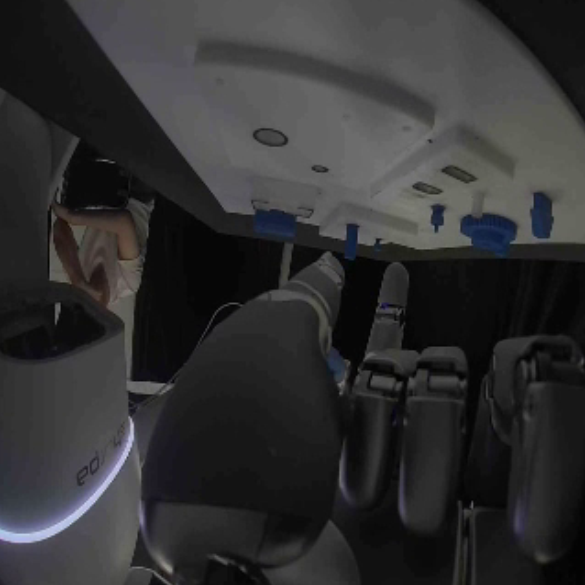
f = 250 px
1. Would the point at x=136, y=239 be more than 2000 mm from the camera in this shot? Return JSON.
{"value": false}
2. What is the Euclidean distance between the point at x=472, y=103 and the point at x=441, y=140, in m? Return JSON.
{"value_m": 0.032}
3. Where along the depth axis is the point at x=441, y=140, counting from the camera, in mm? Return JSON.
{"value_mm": 113}
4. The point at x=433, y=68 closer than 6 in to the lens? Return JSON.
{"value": true}
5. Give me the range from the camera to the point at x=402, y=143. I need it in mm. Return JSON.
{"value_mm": 121}
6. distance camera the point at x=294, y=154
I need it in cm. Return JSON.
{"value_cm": 16.4}
